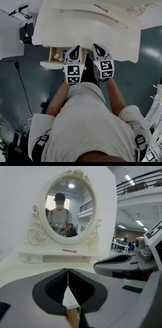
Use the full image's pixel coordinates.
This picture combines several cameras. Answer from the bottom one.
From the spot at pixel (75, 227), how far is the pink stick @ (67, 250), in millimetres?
It's about 225 mm.

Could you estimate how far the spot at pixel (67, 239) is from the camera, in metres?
0.505 m.

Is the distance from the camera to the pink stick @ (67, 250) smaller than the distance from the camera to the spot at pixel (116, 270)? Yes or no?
no

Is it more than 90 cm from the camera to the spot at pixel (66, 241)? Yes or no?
no

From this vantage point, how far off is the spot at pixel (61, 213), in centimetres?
Maybe 45.3 cm.

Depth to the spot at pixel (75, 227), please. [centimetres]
54.1 cm or so.

